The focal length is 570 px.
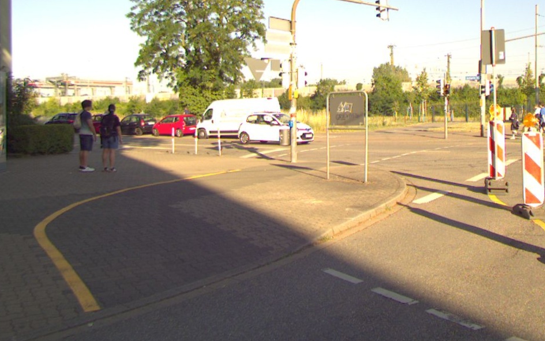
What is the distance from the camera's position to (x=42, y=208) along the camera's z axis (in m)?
8.92

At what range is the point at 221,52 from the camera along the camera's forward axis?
4509cm

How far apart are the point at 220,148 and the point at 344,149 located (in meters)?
5.86

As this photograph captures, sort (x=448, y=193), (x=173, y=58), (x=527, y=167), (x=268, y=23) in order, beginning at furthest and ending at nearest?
1. (x=173, y=58)
2. (x=268, y=23)
3. (x=448, y=193)
4. (x=527, y=167)

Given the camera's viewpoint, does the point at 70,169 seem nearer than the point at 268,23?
Yes

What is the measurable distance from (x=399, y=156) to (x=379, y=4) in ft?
24.0

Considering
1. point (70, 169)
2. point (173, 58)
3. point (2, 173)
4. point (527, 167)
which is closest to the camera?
point (527, 167)

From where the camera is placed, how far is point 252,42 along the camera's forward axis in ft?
164

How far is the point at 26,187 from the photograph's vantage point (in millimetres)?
11177

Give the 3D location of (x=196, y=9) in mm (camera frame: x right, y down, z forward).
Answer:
(-5749, -11801, 43187)

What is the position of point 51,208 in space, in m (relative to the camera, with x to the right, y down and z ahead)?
(-3.27, 0.51, 8.94)

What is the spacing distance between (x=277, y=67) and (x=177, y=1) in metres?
31.4

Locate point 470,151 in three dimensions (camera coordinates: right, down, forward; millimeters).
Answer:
(6436, -580, 18220)

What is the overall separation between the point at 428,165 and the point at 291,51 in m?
5.58

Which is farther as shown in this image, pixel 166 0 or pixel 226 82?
pixel 226 82

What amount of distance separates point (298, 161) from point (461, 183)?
6.78 meters

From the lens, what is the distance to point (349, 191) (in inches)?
393

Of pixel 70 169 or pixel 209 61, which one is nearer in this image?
pixel 70 169

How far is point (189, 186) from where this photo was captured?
36.2 feet

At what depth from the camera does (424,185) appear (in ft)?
37.0

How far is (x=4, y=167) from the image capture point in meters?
15.9

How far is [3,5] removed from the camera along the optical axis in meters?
24.7

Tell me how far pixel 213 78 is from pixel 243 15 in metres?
6.26
